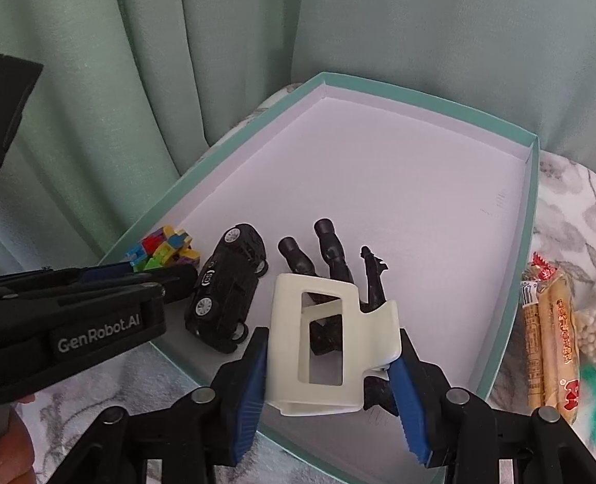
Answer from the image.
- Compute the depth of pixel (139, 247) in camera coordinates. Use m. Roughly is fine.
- 0.17 meters.
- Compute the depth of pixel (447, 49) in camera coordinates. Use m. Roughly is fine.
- 0.22 meters.
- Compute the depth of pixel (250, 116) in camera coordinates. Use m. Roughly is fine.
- 0.32 meters.
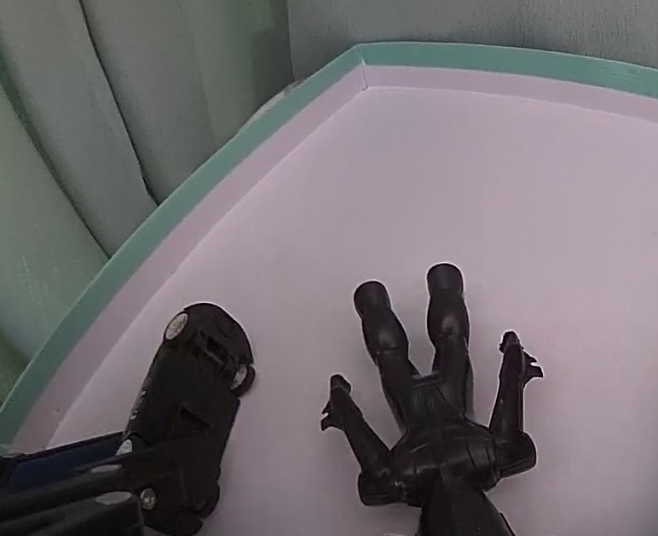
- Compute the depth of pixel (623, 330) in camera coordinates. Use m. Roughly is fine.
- 0.15 meters.
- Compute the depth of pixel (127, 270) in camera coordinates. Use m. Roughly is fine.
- 0.23 meters.
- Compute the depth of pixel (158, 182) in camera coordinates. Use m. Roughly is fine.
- 0.30 meters.
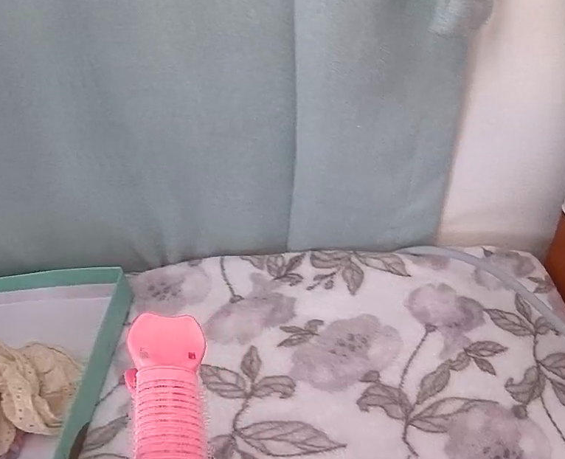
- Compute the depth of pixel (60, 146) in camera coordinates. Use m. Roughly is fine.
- 0.30 meters.
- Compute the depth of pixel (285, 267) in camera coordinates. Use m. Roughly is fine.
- 0.37 meters.
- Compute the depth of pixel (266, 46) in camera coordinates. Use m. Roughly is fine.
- 0.27 meters.
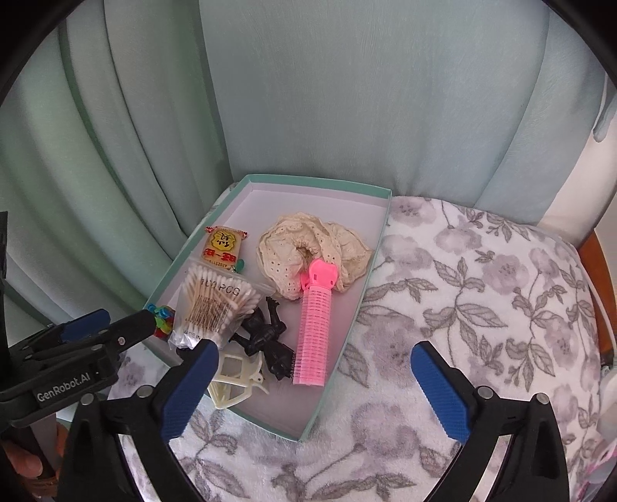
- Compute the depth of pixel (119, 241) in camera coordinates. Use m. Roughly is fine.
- 0.22 meters.
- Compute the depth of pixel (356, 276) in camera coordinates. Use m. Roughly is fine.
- 0.24 meters.
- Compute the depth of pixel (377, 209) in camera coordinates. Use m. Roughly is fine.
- 0.30 meters.
